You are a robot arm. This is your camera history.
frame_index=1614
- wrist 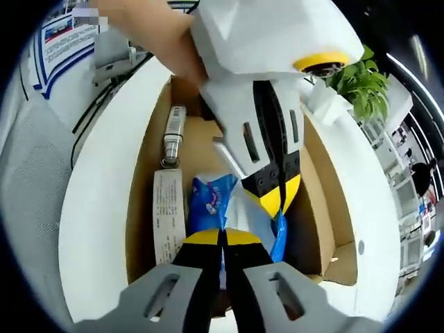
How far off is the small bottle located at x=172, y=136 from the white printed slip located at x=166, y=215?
~126 mm
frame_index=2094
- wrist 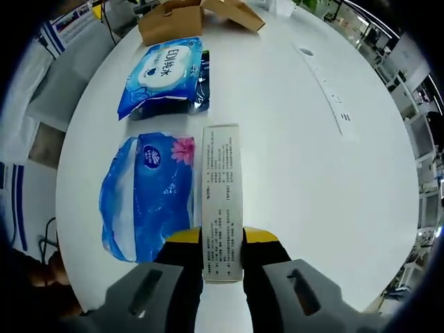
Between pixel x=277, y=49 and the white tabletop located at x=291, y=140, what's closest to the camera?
the white tabletop located at x=291, y=140
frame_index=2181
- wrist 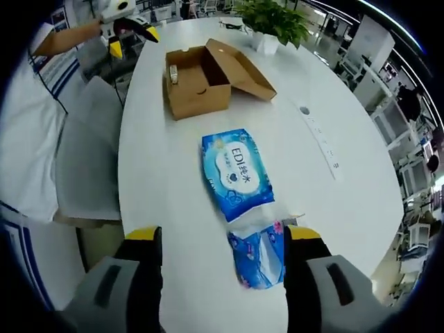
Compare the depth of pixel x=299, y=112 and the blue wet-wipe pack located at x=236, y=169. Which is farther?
pixel x=299, y=112
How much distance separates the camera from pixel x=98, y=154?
~275 mm
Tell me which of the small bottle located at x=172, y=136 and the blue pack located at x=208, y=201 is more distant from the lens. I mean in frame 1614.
the small bottle
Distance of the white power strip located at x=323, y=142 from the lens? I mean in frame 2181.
~381 mm
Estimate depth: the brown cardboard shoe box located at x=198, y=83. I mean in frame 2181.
~442 mm
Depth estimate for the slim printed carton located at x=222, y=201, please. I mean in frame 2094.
~92 mm
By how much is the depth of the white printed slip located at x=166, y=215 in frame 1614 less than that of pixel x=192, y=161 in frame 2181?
225 mm
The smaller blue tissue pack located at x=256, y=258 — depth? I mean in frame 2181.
~214 mm
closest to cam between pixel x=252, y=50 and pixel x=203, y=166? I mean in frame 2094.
pixel x=203, y=166
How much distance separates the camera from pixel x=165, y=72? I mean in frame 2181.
~481 mm
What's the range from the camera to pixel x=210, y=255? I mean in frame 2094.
~84 mm
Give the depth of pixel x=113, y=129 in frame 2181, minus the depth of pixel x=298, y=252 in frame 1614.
239 mm
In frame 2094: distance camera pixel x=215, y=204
~92 mm
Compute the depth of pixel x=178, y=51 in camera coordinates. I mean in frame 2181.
~406 mm
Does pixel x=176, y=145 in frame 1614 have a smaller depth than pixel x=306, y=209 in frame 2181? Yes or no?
yes
